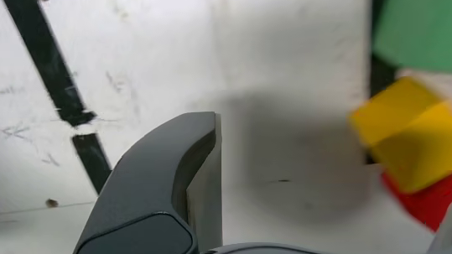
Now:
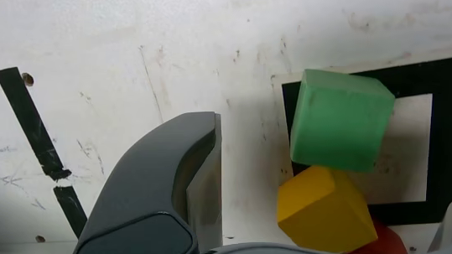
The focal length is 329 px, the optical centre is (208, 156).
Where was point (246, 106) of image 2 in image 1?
[323, 15]
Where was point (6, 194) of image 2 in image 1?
[7, 149]
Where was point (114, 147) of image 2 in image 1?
[154, 79]
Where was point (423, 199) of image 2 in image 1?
out of view
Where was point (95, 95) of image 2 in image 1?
[133, 10]
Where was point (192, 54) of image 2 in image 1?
out of view
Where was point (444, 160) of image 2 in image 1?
out of view
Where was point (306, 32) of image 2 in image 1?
out of view
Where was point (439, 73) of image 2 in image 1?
out of view
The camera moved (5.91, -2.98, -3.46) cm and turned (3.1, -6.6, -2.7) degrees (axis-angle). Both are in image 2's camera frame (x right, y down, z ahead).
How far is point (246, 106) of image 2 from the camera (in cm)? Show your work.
Match in image 1: (323, 15)
Lens distortion: small
With the camera's turn undone = (323, 15) rotated by (-3.1, 6.6, 2.7) degrees = (371, 36)
Parallax in x = 371 - 246 = 125 px
Pixels from centre = 371 - 208 = 163 px
Depth = (focal length · move right - pixels from centre · move ahead) / parallax = (329 · 5.91 - 163 · (-3.46)) / 125 = (1944.39 - (-563.98)) / 125 = 2508.37 / 125 = 20.1 cm
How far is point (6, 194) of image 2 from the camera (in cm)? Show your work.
Match in image 1: (7, 149)
Lens distortion: small
With the camera's turn undone = (7, 149) rotated by (-3.1, 6.6, 2.7) degrees = (56, 159)
Parallax in x = 56 - 6 = 50 px
Pixels from centre = 56 - 208 = -152 px
Depth = (focal length · move right - pixels from centre · move ahead) / parallax = (329 · 5.91 - (-152) · (-3.46)) / 50 = (1944.39 - 525.92) / 50 = 1418.47 / 50 = 28.4 cm
